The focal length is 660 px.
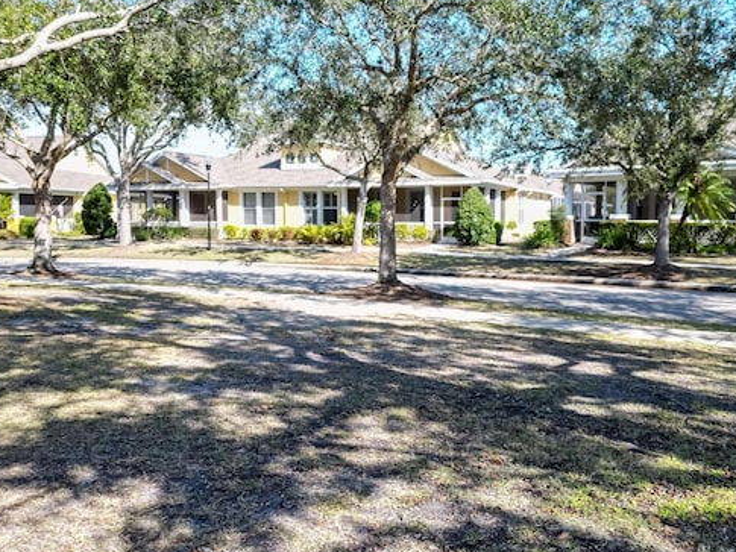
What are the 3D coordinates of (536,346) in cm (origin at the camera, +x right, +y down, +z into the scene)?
(216, 90, 836)

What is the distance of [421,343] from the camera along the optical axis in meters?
8.52

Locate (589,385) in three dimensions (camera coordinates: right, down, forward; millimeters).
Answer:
(2120, 1048, 6252)

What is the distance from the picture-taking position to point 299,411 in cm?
532

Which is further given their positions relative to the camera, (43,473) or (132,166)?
(132,166)

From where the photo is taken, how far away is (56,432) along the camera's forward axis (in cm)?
475

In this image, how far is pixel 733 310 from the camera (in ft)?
42.0

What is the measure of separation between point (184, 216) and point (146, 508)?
124 ft

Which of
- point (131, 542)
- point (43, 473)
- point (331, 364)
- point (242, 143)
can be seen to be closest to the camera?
point (131, 542)

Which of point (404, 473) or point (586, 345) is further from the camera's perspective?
point (586, 345)

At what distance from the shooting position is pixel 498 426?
16.3 feet

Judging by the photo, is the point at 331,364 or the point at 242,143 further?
the point at 242,143

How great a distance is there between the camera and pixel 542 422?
509cm

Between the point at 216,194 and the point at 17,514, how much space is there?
37083mm

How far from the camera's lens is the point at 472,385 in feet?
20.4

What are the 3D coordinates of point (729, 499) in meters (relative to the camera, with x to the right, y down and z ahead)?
(2.05, 1.27, 3.71)

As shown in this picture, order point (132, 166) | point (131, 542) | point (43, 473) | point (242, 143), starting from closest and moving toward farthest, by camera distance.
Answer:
point (131, 542)
point (43, 473)
point (242, 143)
point (132, 166)

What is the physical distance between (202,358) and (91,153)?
20.4 meters

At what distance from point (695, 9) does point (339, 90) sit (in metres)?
9.43

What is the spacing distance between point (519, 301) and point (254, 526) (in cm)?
1137

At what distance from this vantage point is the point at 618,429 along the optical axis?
4916mm

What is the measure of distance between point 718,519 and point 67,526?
3348mm

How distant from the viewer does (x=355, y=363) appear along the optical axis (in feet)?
23.7
